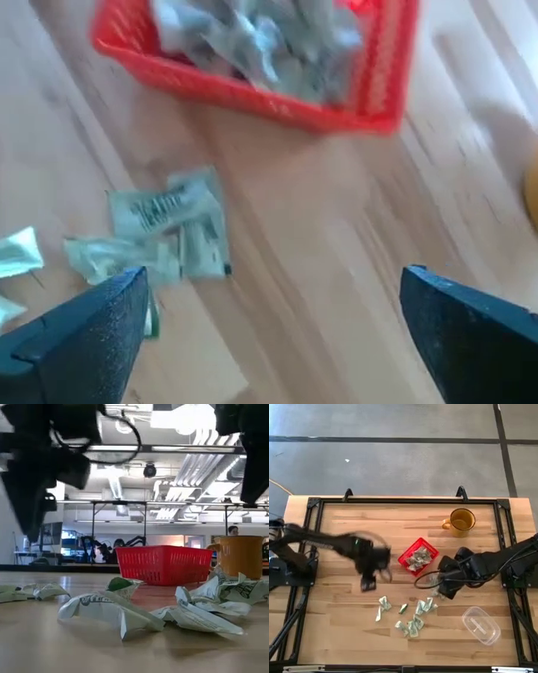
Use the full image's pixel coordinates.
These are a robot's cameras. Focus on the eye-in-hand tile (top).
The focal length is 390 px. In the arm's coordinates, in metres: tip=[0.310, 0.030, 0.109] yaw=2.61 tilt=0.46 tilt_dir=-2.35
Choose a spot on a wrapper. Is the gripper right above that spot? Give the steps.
Wrapper: pixel (168, 223)
Going straight down, the gripper lands at: (237, 263)
Gap right in the image: about -0.039 m
Gap up in the image: about 0.023 m
Image right, in the arm's axes = (cos(yaw), sin(yaw)) = (cos(2.61), sin(2.61)) = (-0.862, 0.507)
Image up, in the arm's axes = (-sin(yaw), cos(yaw)) = (-0.507, -0.862)
Move = gap right * image right + gap up * image up = -0.039 * (-0.862, 0.507) + 0.023 * (-0.507, -0.862) = (0.022, -0.040) m
New position = tip + move = (0.310, 0.030) + (0.022, -0.040) = (0.332, -0.010) m
Distance to move = sqrt(0.022^2 + (-0.040)^2) = 0.046 m
Lined up (within 0.02 m)? 0.046 >= 0.02, so no
